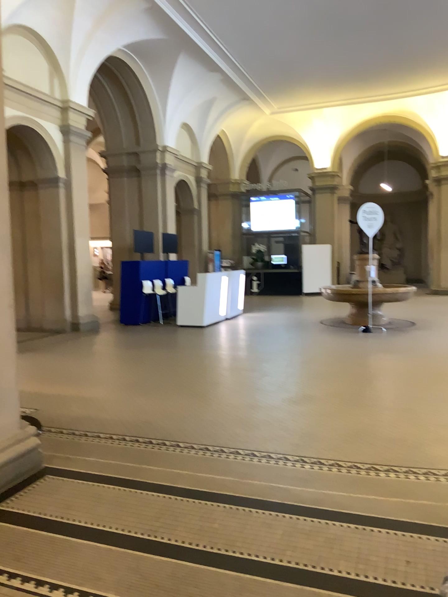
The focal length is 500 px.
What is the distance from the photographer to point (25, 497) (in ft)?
10.1

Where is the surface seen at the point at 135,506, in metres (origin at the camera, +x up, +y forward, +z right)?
(-1.27, 2.94, -0.52)

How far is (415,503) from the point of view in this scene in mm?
2873

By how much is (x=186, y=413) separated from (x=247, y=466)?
1.21m

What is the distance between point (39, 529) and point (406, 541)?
76.0 inches

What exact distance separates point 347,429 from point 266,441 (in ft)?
2.33

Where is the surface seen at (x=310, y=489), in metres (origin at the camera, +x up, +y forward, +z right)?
(-1.24, 3.11, 0.55)

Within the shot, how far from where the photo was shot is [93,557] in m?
2.43

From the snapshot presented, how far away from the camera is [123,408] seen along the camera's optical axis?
467 cm

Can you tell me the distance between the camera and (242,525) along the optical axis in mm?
2717

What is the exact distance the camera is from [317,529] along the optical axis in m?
2.66

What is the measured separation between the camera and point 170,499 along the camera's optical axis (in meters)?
3.03

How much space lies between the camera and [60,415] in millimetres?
4492

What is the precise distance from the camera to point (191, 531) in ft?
8.69

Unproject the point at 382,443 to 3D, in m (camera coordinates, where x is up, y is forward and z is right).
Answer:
(-1.16, 3.81, 1.22)
